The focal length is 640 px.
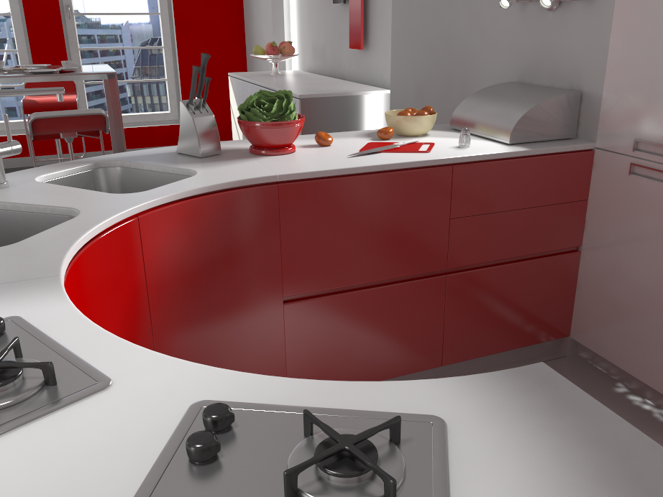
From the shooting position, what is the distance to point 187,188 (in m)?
1.74

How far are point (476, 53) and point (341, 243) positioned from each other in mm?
1377

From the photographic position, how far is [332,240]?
202cm

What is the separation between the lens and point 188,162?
80.7 inches

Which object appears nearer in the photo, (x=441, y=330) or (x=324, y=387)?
(x=324, y=387)

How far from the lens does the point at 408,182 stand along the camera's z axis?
205 centimetres

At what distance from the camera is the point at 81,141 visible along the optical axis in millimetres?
6230

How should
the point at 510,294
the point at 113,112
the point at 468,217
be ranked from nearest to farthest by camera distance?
1. the point at 468,217
2. the point at 510,294
3. the point at 113,112

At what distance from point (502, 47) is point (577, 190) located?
772mm

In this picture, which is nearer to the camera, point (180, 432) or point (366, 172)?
point (180, 432)

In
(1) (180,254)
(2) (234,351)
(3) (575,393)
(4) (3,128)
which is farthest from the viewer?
(4) (3,128)

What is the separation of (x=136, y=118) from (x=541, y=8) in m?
4.87

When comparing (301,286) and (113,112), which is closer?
(301,286)

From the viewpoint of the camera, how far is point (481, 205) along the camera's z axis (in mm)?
2191

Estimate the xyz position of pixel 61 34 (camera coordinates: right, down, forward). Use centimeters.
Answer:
(-246, -195, 589)

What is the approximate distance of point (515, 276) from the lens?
92.6 inches

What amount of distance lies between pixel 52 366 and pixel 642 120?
1974mm

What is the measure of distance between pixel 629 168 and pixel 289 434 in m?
1.88

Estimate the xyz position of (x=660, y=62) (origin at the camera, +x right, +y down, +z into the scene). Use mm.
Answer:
(1036, -585, 1998)

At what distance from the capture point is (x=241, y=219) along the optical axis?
6.13 feet

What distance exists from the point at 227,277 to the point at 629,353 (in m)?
1.47

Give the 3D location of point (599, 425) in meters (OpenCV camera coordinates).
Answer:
(0.30, 0.20, 0.71)

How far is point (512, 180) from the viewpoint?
2.21m
